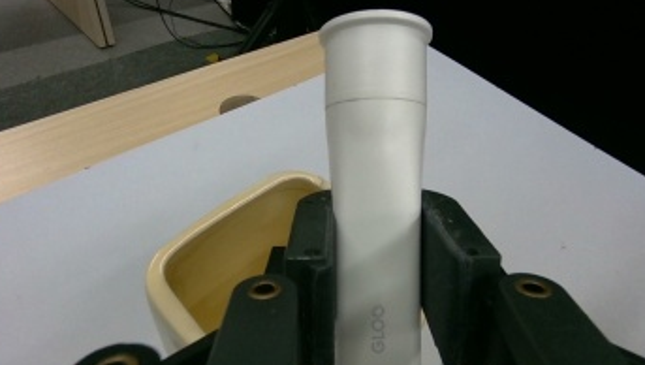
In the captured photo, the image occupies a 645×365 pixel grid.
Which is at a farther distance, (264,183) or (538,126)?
(538,126)

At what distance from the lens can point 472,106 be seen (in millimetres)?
431

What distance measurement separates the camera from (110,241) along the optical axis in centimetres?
26.8

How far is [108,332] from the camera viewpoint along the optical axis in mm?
229

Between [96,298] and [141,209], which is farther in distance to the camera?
[141,209]

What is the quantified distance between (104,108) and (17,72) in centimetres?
138.5

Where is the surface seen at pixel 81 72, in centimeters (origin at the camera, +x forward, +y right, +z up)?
(148.6, -84.9, 38.8)

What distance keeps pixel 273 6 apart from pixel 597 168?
1.235m

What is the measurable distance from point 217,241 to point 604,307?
0.281 meters

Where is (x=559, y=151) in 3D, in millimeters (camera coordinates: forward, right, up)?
(399, 238, 31)

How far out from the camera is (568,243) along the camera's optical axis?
0.318 meters

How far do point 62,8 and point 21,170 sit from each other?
168.2 centimetres

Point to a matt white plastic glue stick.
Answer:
[375, 204]

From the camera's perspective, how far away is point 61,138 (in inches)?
13.83

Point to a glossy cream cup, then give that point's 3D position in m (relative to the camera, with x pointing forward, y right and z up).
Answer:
(224,253), at (0.169, -0.040, -0.029)

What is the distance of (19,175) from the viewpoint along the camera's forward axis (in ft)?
1.048

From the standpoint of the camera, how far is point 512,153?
0.386 m

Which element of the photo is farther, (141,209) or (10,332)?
(141,209)

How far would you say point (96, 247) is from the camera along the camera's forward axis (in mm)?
264
